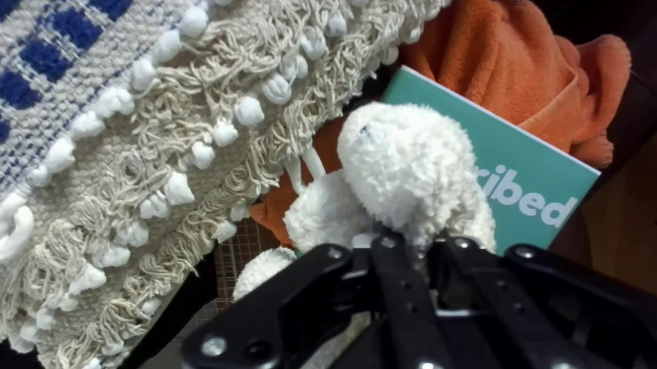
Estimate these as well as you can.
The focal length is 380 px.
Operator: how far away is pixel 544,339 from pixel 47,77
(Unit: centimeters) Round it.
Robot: 23
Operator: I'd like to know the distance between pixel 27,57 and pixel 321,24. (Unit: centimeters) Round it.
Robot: 15
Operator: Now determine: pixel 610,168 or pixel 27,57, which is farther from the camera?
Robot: pixel 610,168
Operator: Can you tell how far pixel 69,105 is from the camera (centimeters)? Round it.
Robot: 19
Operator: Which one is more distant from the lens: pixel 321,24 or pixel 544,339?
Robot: pixel 321,24
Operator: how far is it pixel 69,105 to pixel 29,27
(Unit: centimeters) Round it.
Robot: 4
